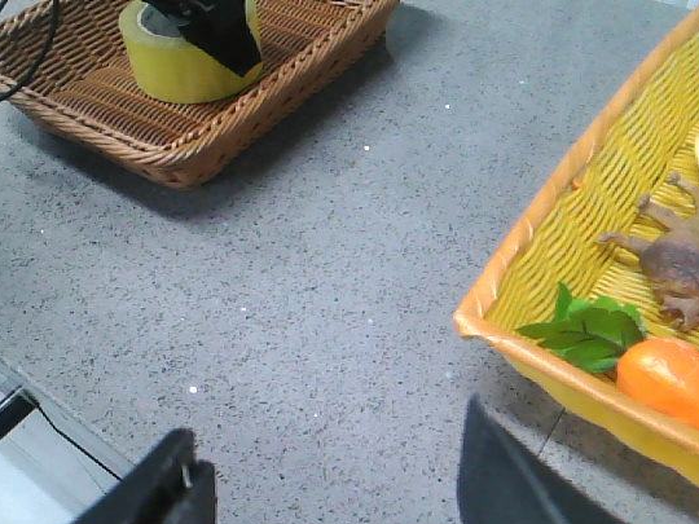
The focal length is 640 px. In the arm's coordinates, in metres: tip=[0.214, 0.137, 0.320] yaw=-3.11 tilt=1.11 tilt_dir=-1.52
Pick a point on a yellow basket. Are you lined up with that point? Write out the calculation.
Yellow basket: pixel (543, 233)
Where the gripper would land, going straight down: below the image
Offset right in the image ≈ 0.113 m
Offset up in the image ≈ 0.206 m
Image right, in the arm's axes = (cos(yaw), sin(yaw)) = (cos(-3.11), sin(-3.11)) = (-1.000, -0.032)
Image up, in the arm's axes = (-sin(yaw), cos(yaw)) = (0.032, -1.000)
Move = offset right * image right + offset up * image up = 0.113 * (-1.000, -0.032) + 0.206 * (0.032, -1.000) = (-0.106, -0.210) m
Goal = tip + move = (0.214, 0.137) + (-0.106, -0.210) = (0.108, -0.073) m
Distance to move = sqrt((-0.106)^2 + (-0.210)^2) = 0.235 m
Lined up (within 0.02 m)? 0.235 >= 0.02, so no
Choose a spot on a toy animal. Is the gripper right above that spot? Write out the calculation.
Toy animal: pixel (681, 260)
Where the gripper would land, going straight down: below the image
Offset right in the image ≈ 0.190 m
Offset up in the image ≈ 0.200 m
Image right, in the arm's axes = (cos(yaw), sin(yaw)) = (cos(-3.11), sin(-3.11)) = (-1.000, -0.032)
Image up, in the arm's axes = (-sin(yaw), cos(yaw)) = (0.032, -1.000)
Move = offset right * image right + offset up * image up = 0.190 * (-1.000, -0.032) + 0.200 * (0.032, -1.000) = (-0.184, -0.206) m
Goal = tip + move = (0.214, 0.137) + (-0.184, -0.206) = (0.030, -0.069) m
Distance to move = sqrt((-0.184)^2 + (-0.206)^2) = 0.276 m
Lined up (within 0.02 m)? 0.276 >= 0.02, so no
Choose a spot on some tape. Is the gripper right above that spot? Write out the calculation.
Tape: pixel (175, 65)
Where the gripper would land, going straight down: below the image
Offset right in the image ≈ -0.120 m
Offset up in the image ≈ 0.413 m
Image right, in the arm's axes = (cos(yaw), sin(yaw)) = (cos(-3.11), sin(-3.11)) = (-1.000, -0.032)
Image up, in the arm's axes = (-sin(yaw), cos(yaw)) = (0.032, -1.000)
Move = offset right * image right + offset up * image up = -0.120 * (-1.000, -0.032) + 0.413 * (0.032, -1.000) = (0.133, -0.409) m
Goal = tip + move = (0.214, 0.137) + (0.133, -0.409) = (0.347, -0.272) m
Distance to move = sqrt(0.133^2 + (-0.409)^2) = 0.430 m
Lined up (within 0.02 m)? 0.430 >= 0.02, so no
